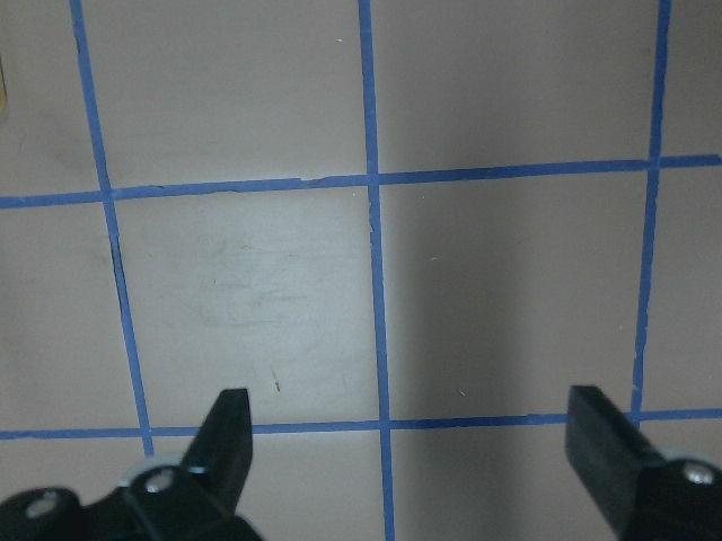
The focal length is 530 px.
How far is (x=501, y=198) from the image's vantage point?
0.463 m

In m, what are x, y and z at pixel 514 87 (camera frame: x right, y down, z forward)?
(0.121, -0.152, 0.441)

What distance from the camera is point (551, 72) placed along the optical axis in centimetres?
43.7

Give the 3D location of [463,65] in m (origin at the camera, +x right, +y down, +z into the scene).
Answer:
(0.077, -0.169, 0.439)

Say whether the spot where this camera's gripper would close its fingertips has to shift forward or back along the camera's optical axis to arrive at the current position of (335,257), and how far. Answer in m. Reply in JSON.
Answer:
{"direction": "forward", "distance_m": 0.321}

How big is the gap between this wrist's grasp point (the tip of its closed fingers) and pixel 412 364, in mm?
348

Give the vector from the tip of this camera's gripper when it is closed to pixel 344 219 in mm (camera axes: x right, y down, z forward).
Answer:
(-34, -83, 313)

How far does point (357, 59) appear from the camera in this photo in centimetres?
44.1

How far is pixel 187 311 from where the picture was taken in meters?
0.497

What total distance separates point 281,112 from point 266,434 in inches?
12.17

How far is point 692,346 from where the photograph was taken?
487mm

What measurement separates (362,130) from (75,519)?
39.8cm

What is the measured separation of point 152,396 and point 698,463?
51.1 centimetres

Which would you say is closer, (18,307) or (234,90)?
(234,90)

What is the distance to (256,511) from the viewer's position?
54.6 cm

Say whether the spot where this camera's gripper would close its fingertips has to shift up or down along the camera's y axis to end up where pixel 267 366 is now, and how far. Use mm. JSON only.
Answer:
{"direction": "down", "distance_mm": 56}

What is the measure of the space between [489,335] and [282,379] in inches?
7.93

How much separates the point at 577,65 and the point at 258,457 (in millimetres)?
466

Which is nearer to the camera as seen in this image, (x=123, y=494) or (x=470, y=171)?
(x=123, y=494)

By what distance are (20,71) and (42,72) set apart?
0.019 meters

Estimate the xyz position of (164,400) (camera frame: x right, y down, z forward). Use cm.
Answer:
(-20.3, 13.0, 52.0)

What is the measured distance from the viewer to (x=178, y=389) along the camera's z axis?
517 mm

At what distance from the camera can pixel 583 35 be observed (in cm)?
43.0

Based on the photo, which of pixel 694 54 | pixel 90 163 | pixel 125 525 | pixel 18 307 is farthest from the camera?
pixel 18 307

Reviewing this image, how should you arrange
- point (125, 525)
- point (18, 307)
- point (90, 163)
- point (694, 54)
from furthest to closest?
point (18, 307) → point (90, 163) → point (694, 54) → point (125, 525)

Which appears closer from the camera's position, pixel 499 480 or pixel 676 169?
pixel 676 169

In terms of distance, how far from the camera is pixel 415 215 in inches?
18.46
